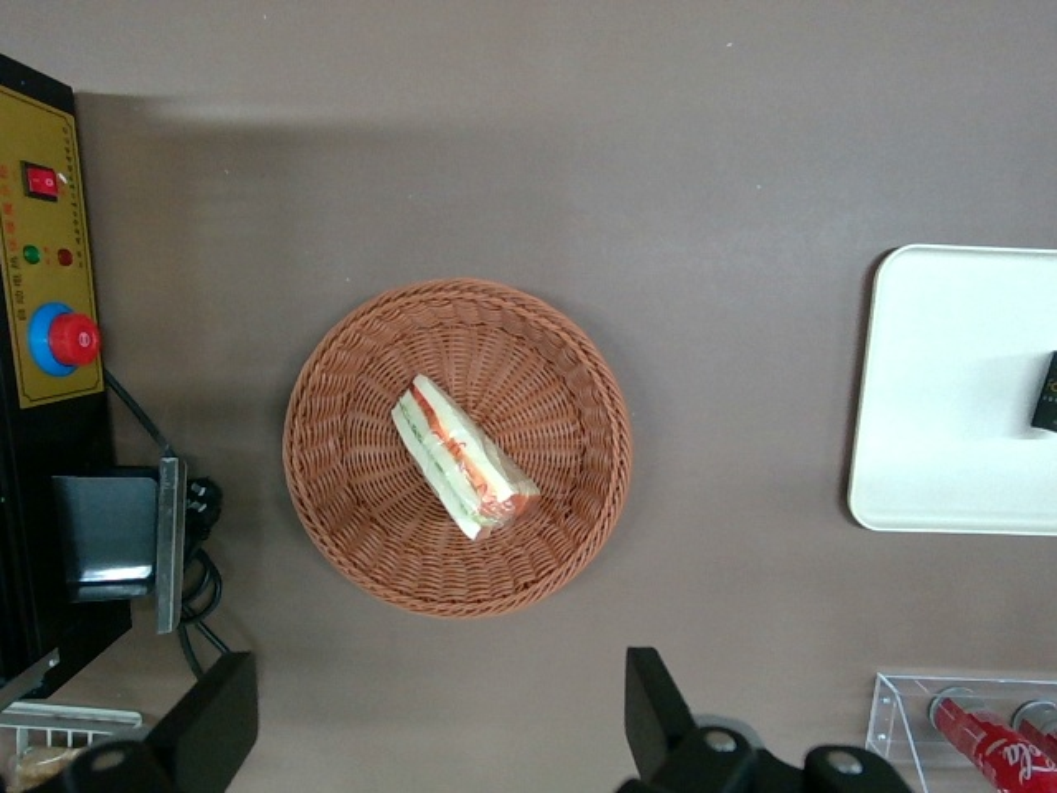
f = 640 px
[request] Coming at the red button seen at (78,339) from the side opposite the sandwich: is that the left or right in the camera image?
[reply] left
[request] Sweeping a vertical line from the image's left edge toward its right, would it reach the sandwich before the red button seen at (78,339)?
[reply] no
